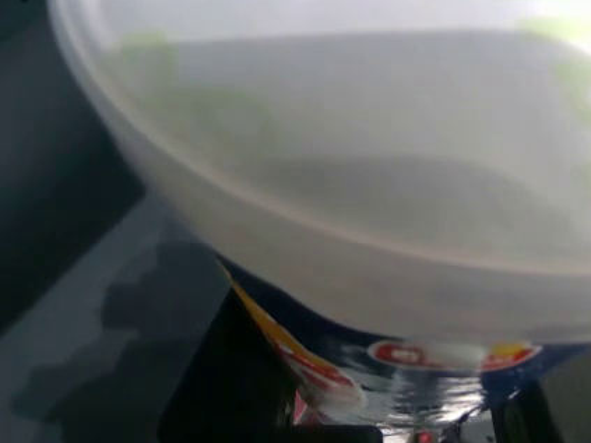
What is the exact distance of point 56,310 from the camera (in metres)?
0.241

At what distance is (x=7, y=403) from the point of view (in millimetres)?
219

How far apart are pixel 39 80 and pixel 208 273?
0.560ft

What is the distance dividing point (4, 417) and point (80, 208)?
0.356 feet

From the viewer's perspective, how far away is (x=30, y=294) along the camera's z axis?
244mm

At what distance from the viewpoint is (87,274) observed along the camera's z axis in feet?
0.825

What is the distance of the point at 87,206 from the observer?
0.271 meters

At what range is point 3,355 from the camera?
0.229 m

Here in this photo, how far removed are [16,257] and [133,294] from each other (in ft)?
0.206

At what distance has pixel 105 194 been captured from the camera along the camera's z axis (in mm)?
275

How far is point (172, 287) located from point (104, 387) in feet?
0.187

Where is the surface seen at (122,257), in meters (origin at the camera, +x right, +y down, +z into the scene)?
(-0.092, 0.020, 0.258)

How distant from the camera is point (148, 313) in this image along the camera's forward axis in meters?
0.245

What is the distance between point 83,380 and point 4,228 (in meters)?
0.095

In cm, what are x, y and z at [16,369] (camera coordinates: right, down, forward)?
(-12.9, 6.9, 22.6)

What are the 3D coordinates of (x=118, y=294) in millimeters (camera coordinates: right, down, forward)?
(-91, 38, 248)

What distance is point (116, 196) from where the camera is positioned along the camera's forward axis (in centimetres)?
27.6

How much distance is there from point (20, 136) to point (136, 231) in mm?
95
